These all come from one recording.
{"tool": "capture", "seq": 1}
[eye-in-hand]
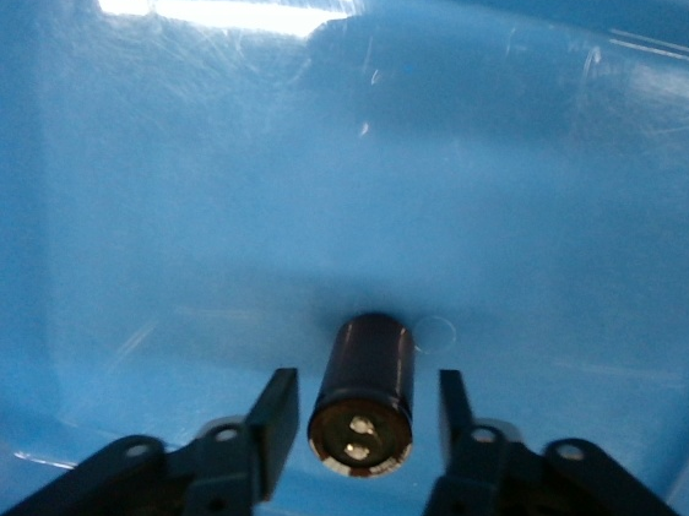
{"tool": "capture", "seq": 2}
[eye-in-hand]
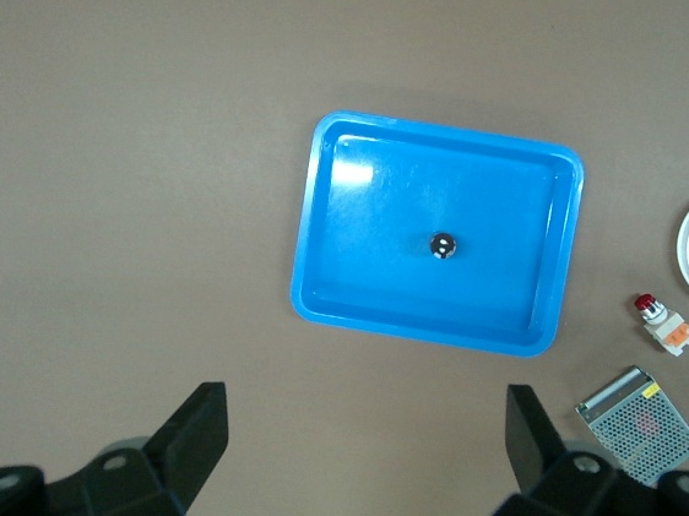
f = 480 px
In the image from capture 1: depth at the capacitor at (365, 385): 133 mm.
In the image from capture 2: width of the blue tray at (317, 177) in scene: 335 mm.
